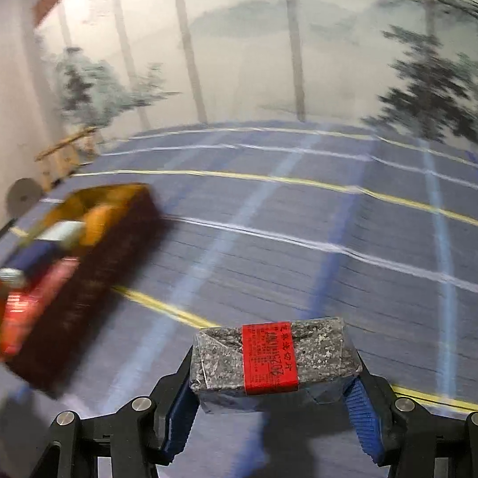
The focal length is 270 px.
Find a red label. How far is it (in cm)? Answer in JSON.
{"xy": [266, 344], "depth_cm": 9.8}
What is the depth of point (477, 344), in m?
0.152
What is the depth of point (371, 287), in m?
0.201
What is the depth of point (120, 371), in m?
0.170
